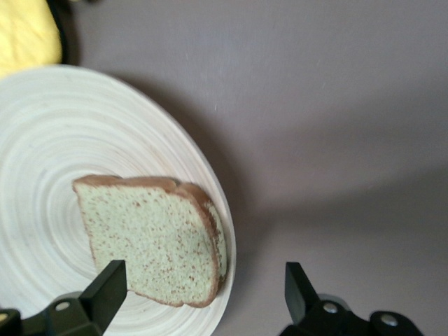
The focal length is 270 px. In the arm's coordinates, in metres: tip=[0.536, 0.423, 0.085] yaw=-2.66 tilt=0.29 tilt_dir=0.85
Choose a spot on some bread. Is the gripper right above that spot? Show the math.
Bread: at (157, 224)
Spot straight below the gripper: (227, 233)
Error right in the image ≈ -0.056 m
Error up in the image ≈ 0.005 m
Image right, in the arm's axes = (cos(yaw), sin(yaw)) = (cos(-2.66), sin(-2.66)) = (-0.886, -0.463)
Image up, in the arm's axes = (-sin(yaw), cos(yaw)) = (0.463, -0.886)
Move = error right × image right + error up × image up = -0.056 × (-0.886, -0.463) + 0.005 × (0.463, -0.886) = (0.052, 0.021) m
New position = tip + move = (0.536, 0.423) + (0.052, 0.021) = (0.588, 0.444) m
Distance to move = √(0.052² + 0.021²) = 0.056 m
Lined up (within 0.02 m)? 0.056 ≥ 0.02, so no
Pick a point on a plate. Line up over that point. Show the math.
Plate: at (73, 122)
Spot straight below the gripper: (227, 233)
Error right in the image ≈ -0.142 m
Error up in the image ≈ 0.084 m
Image right, in the arm's axes = (cos(yaw), sin(yaw)) = (cos(-2.66), sin(-2.66)) = (-0.886, -0.463)
Image up, in the arm's axes = (-sin(yaw), cos(yaw)) = (0.463, -0.886)
Move = error right × image right + error up × image up = -0.142 × (-0.886, -0.463) + 0.084 × (0.463, -0.886) = (0.165, -0.009) m
New position = tip + move = (0.536, 0.423) + (0.165, -0.009) = (0.701, 0.414) m
Distance to move = √(0.165² + (-0.009)²) = 0.165 m
Already lined up (within 0.02 m)? 0.165 ≥ 0.02, so no
